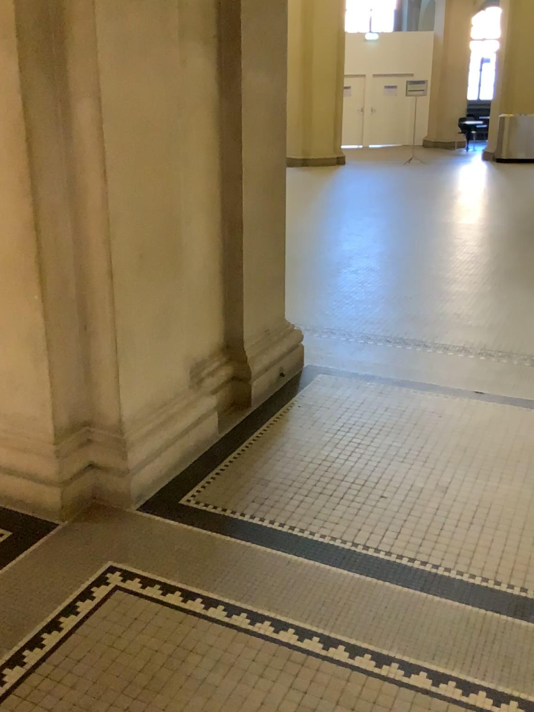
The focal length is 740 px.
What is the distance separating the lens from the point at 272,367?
12.9ft

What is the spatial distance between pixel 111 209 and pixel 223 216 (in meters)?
1.02

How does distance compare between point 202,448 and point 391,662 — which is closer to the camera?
point 391,662

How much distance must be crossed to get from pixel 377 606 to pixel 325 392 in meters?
1.73

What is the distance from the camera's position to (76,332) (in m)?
2.81

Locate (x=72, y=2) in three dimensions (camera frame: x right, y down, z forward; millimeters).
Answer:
(-649, -1179, 2406)

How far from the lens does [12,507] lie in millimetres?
2875

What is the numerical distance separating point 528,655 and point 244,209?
7.63 feet

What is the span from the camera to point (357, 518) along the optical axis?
283cm

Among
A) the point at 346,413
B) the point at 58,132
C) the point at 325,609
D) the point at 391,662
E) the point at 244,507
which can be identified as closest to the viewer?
the point at 391,662

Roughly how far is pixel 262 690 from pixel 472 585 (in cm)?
81

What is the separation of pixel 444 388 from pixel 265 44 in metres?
1.99

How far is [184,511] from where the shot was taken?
2.86 meters

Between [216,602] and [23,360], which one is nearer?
[216,602]

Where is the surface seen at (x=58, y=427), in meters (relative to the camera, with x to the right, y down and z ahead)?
(-0.79, 0.27, 2.80)

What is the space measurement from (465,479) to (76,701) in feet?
5.81

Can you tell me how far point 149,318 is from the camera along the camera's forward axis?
9.89 ft

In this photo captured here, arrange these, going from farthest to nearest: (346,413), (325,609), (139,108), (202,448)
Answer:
1. (346,413)
2. (202,448)
3. (139,108)
4. (325,609)

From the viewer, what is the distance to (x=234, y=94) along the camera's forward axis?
137 inches

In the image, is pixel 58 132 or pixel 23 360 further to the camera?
pixel 23 360

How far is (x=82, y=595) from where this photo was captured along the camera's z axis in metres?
2.39

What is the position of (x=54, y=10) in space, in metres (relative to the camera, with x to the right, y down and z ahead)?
(-0.70, -1.15, 2.40)

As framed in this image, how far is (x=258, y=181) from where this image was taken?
3.67 m
